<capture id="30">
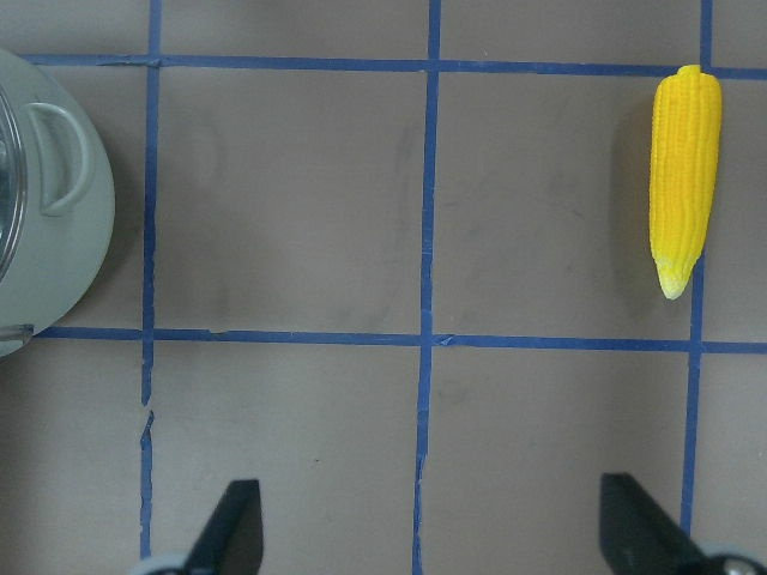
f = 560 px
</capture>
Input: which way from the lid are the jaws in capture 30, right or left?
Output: right
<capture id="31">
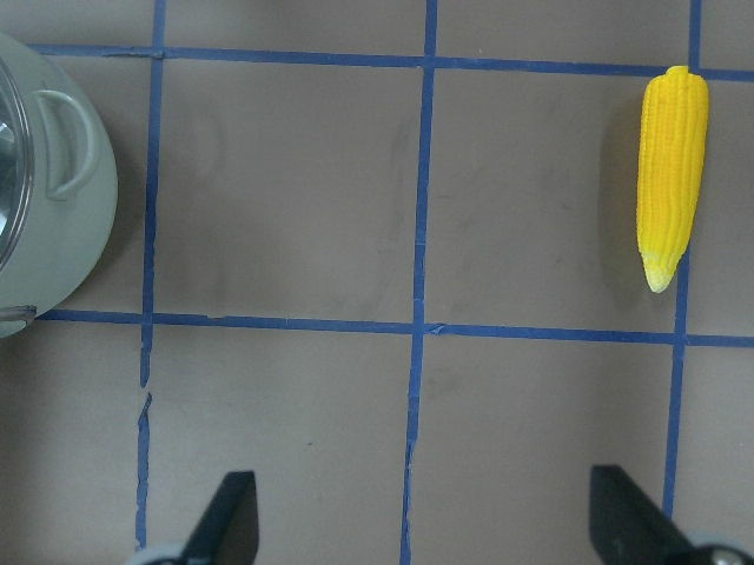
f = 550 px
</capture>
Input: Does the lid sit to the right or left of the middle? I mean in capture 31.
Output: left
